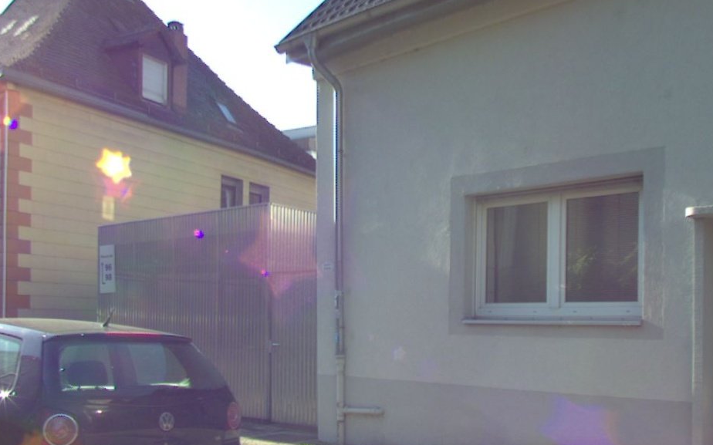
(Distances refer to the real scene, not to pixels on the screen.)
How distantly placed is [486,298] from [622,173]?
171cm

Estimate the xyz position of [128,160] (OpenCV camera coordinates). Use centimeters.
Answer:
(-538, -141, 1823)

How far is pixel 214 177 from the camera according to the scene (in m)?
20.9

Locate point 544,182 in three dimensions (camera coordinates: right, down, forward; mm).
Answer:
(1902, -382, 7977)

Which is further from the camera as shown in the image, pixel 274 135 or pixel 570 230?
pixel 274 135

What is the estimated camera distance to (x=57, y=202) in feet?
53.5

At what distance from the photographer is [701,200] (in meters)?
6.33

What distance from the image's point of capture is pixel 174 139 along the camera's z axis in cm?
1961

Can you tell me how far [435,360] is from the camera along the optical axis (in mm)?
8027

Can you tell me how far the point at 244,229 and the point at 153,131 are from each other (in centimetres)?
910

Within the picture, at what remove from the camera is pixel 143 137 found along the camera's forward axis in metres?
18.7

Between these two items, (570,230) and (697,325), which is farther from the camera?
(570,230)

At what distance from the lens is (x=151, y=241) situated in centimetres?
1222

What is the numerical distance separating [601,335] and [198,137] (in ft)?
50.4

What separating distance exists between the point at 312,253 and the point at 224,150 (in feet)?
39.5

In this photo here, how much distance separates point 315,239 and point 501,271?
3814 millimetres

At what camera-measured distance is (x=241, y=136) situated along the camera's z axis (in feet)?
71.4

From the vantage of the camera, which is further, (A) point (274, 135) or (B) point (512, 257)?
(A) point (274, 135)

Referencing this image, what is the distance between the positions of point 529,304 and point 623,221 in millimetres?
1197

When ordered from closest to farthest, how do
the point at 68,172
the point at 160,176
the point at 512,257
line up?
the point at 512,257 < the point at 68,172 < the point at 160,176

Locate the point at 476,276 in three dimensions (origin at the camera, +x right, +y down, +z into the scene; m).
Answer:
(1.24, 0.55, 8.04)

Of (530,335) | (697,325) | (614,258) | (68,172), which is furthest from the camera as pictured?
(68,172)

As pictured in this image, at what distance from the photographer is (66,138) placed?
54.8 feet
